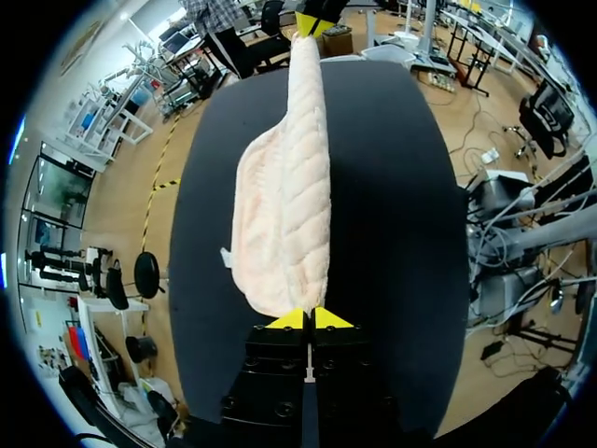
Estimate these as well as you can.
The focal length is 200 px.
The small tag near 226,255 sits 37.2 cm from the camera.
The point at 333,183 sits 36.4 cm from the camera.
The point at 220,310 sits 35.5 cm from the camera.
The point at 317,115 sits 14.2 cm from the camera.
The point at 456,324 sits 26.2 cm from the camera.
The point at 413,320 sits 28.5 cm from the camera.
